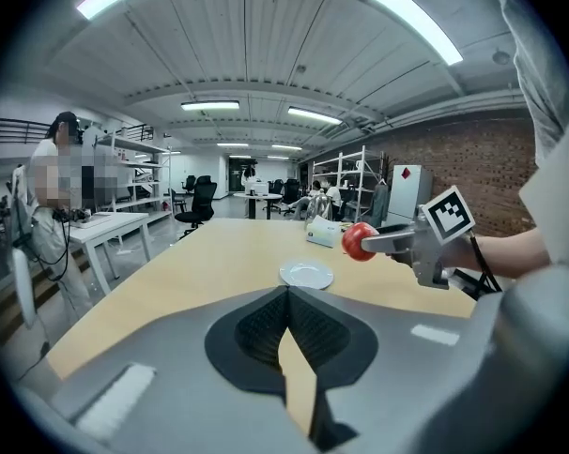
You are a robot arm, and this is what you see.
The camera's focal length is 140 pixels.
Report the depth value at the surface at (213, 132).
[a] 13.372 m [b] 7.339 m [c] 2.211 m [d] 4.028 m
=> d
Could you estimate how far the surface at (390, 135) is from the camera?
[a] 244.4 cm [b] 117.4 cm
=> a
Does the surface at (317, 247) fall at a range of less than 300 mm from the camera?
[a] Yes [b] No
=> b
